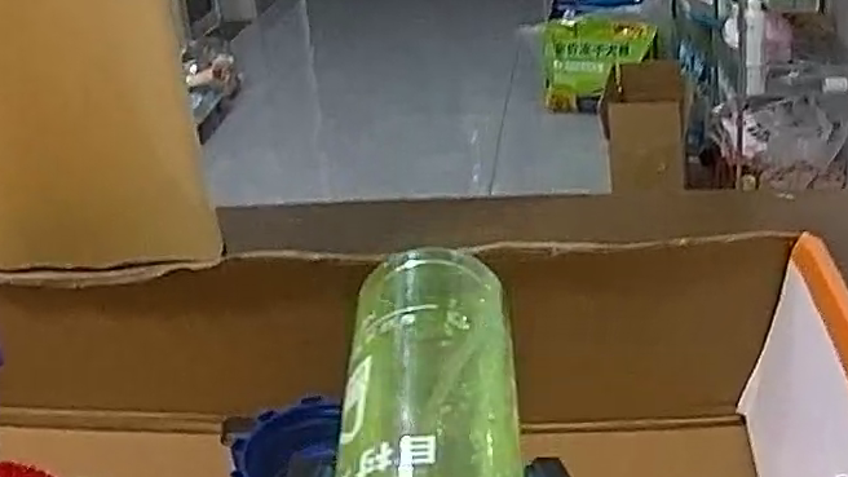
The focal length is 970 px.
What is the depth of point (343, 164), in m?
2.598
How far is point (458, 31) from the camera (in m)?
3.573
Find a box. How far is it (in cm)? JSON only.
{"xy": [644, 101], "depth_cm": 193.7}
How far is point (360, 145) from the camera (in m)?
2.712
